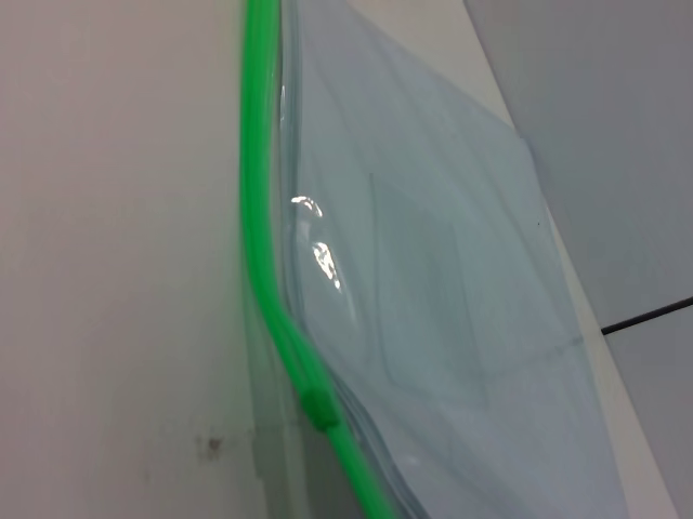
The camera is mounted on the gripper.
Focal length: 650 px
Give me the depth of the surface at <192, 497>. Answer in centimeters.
Close to 18.7cm.
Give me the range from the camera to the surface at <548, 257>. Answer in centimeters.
That's 40.9cm.
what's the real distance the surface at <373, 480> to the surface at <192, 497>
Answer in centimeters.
~7.0cm
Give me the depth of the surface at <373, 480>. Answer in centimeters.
The depth is 23.2cm.
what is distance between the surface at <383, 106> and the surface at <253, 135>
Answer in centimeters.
My estimate is 10.0cm.
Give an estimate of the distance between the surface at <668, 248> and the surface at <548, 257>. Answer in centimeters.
About 6.7cm, straight-line.
